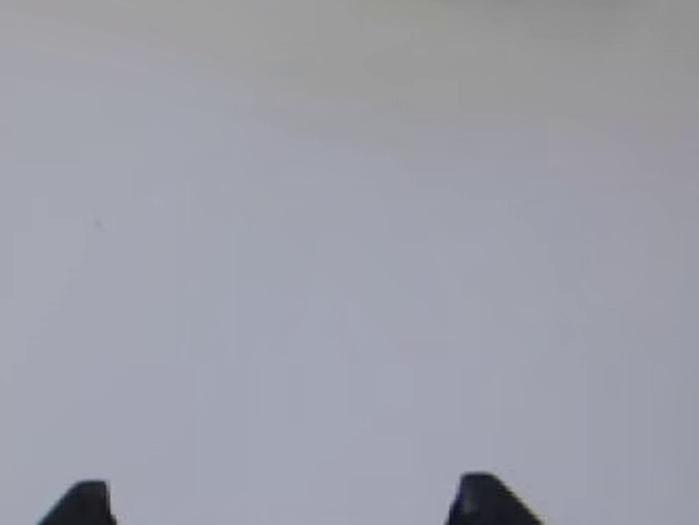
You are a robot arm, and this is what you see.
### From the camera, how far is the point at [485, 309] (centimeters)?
The point at [485, 309] sits about 39.2 cm away.

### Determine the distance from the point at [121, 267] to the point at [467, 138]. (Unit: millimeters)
Looks like 156 mm.

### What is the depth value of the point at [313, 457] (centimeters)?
Depth: 35.3 cm.

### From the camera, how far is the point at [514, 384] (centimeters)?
It's 37.4 cm away.

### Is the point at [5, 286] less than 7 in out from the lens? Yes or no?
No

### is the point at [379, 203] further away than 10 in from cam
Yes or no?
Yes

